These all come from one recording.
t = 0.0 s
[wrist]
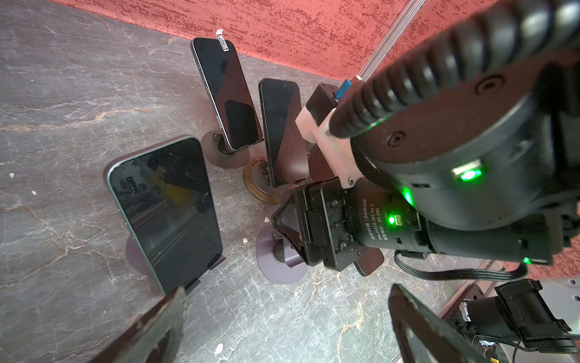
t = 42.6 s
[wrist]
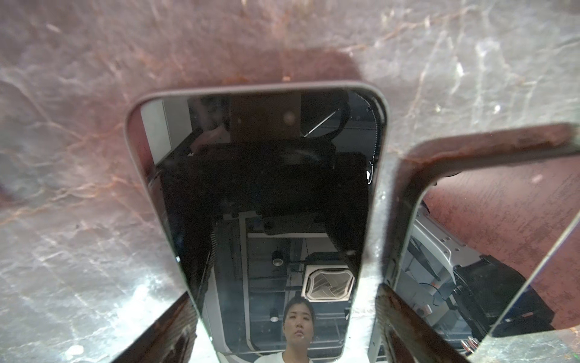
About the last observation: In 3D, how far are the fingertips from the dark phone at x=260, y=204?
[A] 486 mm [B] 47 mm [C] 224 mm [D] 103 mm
[B] 47 mm

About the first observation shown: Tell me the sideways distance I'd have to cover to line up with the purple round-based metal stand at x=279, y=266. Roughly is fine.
Left: 11 mm

